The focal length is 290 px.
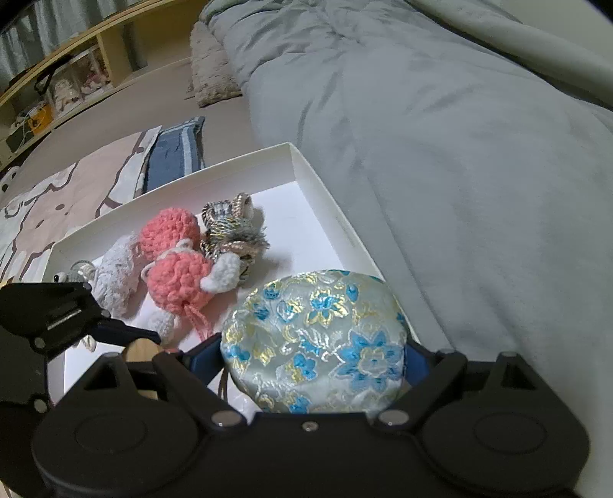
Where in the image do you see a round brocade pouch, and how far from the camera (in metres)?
(312, 345), 0.116 metres

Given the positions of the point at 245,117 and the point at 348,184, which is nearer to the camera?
the point at 348,184

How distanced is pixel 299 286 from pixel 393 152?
0.381 ft

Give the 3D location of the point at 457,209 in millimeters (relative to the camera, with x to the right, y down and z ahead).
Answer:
(74, -29, 131)

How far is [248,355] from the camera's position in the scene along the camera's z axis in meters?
0.114

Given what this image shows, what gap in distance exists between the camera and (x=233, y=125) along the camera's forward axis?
46.7 cm

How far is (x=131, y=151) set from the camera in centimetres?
39.7

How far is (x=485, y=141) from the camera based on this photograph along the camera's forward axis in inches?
5.12

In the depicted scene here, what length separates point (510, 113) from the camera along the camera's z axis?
13.7 centimetres

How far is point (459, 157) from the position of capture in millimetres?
135

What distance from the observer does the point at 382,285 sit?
14.0cm

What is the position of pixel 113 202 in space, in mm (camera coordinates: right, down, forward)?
(-289, -91, 331)

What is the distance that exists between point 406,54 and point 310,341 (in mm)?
279

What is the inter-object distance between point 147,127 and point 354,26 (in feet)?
1.617

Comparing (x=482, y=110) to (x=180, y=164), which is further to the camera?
(x=180, y=164)

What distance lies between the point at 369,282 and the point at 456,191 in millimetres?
67

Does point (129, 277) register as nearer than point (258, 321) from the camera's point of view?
No

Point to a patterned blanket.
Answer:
(57, 192)

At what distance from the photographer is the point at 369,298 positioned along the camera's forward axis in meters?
0.129
